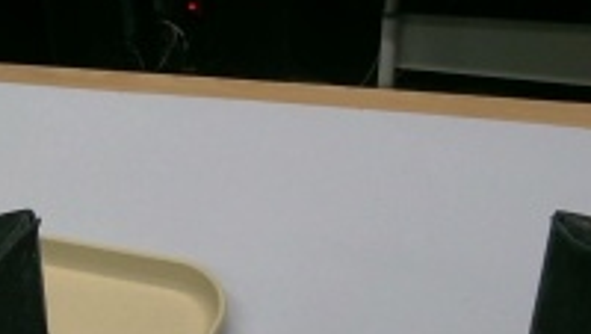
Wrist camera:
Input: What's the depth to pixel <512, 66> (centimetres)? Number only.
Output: 169.6
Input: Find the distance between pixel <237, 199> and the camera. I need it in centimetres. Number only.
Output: 36.9
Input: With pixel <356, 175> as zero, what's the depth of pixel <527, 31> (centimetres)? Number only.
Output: 126.2
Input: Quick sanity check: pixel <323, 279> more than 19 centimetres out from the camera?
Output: Yes.
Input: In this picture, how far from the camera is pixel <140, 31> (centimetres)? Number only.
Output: 181.2
